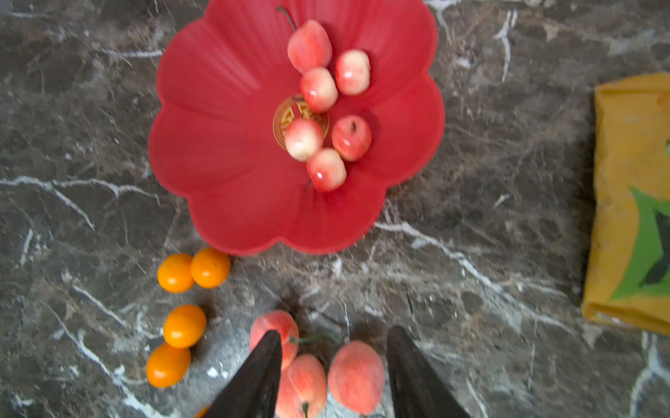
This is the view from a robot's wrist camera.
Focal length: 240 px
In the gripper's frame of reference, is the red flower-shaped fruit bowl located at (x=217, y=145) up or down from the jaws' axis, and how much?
1.4 in up
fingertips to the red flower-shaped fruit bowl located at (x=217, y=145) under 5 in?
no
